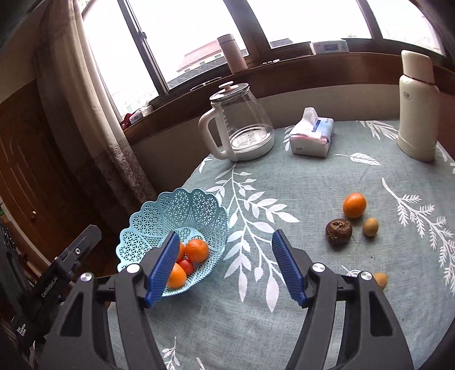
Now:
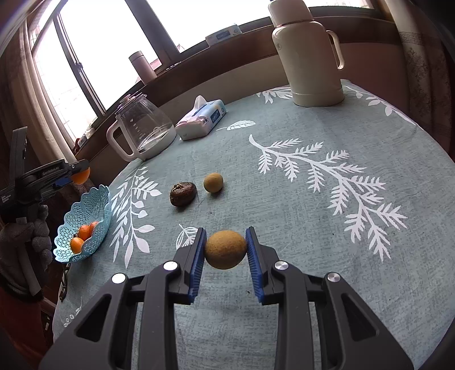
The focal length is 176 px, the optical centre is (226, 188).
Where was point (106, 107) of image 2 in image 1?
[169, 86]
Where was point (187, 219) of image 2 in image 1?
[349, 261]
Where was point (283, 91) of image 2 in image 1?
[385, 128]
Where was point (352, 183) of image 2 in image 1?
[448, 245]
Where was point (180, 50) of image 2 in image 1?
[270, 46]
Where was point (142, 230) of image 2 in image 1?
hidden
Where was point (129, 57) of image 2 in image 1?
[218, 38]
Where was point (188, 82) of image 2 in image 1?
[287, 84]
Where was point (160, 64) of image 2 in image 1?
[247, 54]
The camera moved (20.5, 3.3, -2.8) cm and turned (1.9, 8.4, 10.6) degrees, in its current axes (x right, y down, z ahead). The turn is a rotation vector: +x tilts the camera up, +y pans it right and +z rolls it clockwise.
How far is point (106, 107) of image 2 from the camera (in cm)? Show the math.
Match in image 1: (169, 86)
Lens distortion: too large to triangulate
Depth by eye ≈ 78.4 cm
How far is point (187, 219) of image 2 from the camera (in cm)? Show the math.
Match in image 1: (349, 261)
Lens distortion: too large to triangulate
Depth by eye ≈ 22.5 cm
